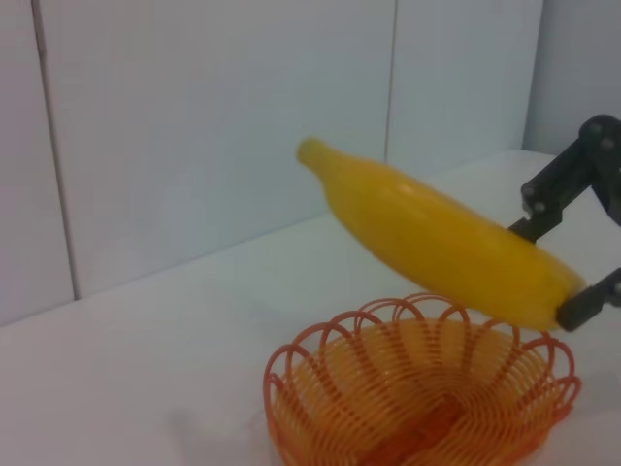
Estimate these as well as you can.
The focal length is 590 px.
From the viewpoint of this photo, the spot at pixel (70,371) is 14.5 in away.
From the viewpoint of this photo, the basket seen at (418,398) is 13.3 in away.
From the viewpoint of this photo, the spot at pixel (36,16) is 14.5 in away.
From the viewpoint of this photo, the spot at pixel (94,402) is 13.5 in away.
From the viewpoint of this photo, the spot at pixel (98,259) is 17.8 in away.
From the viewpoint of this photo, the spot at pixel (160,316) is 17.0 in away.
